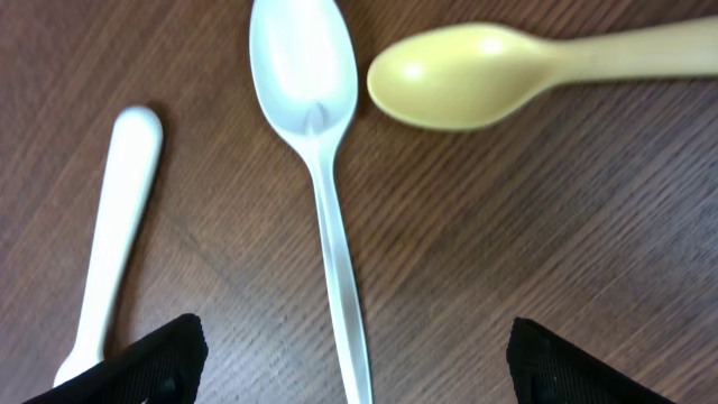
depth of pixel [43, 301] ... 17cm.
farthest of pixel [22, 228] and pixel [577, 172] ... Pixel [22, 228].
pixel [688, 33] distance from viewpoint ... 11cm.
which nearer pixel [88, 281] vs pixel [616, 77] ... Pixel [616, 77].
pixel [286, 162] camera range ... 14cm.
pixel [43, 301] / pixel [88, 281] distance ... 3cm.
